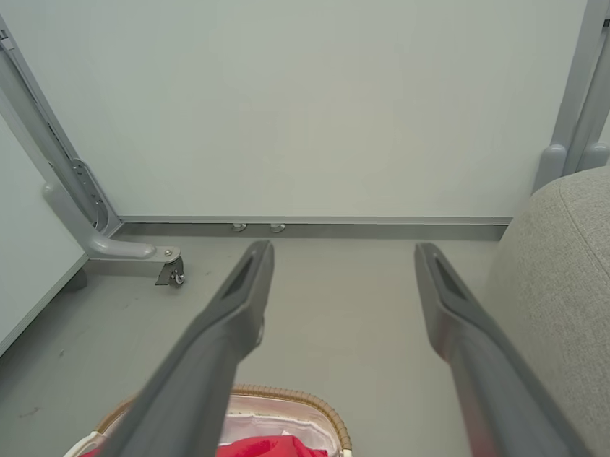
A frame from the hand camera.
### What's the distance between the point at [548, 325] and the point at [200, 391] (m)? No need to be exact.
0.31 metres

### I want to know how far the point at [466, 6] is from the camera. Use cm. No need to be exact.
48 centimetres

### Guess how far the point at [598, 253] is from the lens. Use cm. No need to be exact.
26 centimetres

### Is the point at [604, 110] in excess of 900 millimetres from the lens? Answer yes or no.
No

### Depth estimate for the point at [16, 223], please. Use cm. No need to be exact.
65 centimetres

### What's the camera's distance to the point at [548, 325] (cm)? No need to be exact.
28 centimetres

